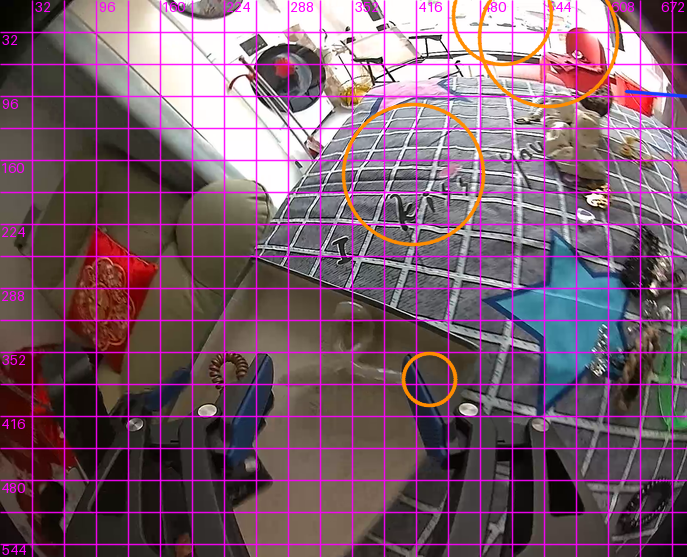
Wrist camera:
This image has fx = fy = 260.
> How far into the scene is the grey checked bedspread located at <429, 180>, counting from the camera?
0.229 metres
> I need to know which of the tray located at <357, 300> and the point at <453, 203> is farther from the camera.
the point at <453, 203>
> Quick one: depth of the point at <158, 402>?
0.174 metres
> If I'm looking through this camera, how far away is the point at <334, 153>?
0.325 metres
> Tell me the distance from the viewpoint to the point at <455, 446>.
0.063 metres
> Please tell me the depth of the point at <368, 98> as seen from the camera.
0.376 metres
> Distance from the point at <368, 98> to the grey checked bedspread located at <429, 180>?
0.281 metres
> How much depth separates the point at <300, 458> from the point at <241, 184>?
0.362 metres
